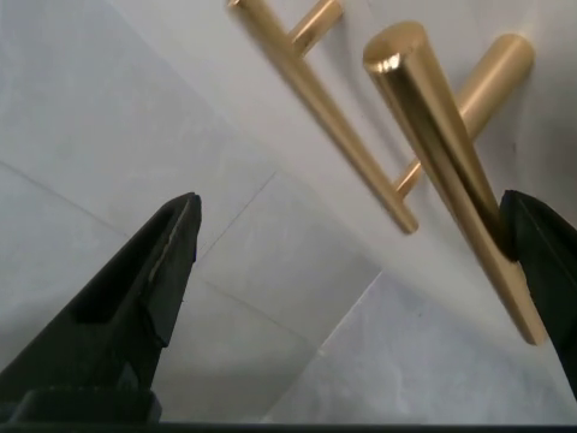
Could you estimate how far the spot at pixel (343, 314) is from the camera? Approximately 83.3 centimeters.
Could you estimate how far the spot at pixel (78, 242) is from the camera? Approximately 53.1 centimeters.
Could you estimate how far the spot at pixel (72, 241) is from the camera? Approximately 52.6 centimeters.
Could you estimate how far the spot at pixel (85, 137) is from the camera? Approximately 45.5 centimeters.
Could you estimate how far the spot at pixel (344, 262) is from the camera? Approximately 76.7 centimeters.
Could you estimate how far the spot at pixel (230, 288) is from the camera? Approximately 67.4 centimeters.
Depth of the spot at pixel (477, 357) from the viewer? It's about 66.5 centimeters away.
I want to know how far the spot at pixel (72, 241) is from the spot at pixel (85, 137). ~14.7 centimeters
